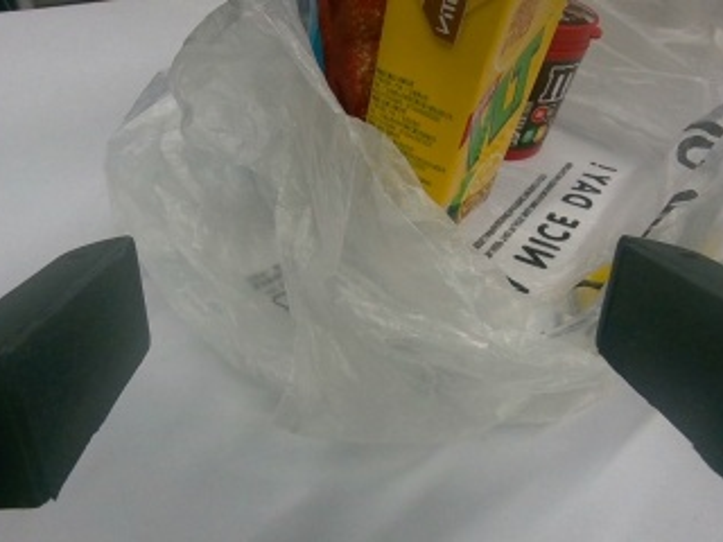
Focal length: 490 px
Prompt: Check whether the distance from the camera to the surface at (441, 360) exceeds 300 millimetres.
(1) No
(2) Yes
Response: (1)

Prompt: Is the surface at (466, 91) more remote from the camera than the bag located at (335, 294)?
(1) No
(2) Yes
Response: (2)

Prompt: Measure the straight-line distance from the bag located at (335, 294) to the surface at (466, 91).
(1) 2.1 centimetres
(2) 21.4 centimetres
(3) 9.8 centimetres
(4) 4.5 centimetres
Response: (3)

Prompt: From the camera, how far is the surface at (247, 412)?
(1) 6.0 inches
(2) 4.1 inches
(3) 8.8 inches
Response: (1)

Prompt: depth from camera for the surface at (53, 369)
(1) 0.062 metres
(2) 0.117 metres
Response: (1)

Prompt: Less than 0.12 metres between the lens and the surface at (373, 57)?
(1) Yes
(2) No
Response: (2)

